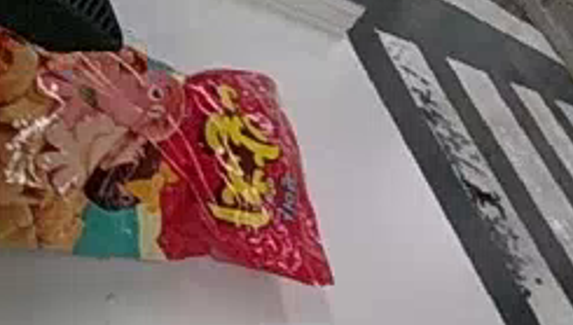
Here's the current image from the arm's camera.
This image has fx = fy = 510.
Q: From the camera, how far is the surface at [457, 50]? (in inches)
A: 142in
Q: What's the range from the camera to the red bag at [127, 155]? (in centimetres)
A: 27cm
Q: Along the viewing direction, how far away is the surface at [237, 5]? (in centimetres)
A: 56cm
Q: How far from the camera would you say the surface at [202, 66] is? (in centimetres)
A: 46cm
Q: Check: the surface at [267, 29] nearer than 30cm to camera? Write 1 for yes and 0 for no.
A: 0
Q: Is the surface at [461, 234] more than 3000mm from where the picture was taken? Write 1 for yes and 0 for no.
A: 0
